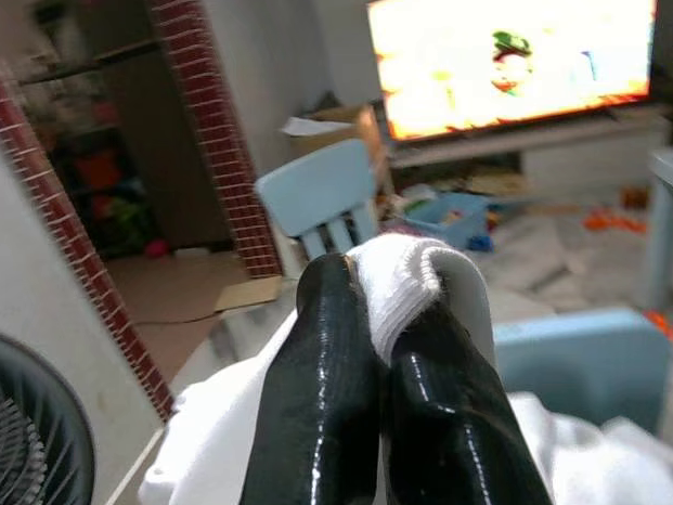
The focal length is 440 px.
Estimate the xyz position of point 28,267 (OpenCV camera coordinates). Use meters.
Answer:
(-0.652, 0.031, 0.914)

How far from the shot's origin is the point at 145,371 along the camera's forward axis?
1.129 meters

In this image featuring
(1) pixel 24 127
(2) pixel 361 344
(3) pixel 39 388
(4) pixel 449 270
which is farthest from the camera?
(1) pixel 24 127

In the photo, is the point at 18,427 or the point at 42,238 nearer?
the point at 18,427

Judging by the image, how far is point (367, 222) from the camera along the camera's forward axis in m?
1.347

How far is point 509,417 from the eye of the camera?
6.0cm

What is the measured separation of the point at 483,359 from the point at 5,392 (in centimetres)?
41.9

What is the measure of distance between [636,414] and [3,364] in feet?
1.796

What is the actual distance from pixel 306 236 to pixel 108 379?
0.624 metres

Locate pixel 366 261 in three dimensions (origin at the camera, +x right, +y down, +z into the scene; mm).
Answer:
(6, 2, 79)

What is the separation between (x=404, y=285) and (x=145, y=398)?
124.5cm

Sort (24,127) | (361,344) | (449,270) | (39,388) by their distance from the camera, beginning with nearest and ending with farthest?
(361,344) → (449,270) → (39,388) → (24,127)

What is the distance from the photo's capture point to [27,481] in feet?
1.178

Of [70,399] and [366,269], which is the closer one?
[366,269]

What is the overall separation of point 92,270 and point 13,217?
200 mm

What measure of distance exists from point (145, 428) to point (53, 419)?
865 millimetres

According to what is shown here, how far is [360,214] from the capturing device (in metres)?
1.342

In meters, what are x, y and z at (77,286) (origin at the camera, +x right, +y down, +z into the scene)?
(-0.601, 0.080, 1.003)

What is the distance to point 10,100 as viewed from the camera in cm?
89.6

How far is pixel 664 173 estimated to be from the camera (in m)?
1.058

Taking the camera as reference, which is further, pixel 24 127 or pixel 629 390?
pixel 24 127

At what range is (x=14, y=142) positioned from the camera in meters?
0.910

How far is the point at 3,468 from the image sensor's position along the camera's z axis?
0.354 metres
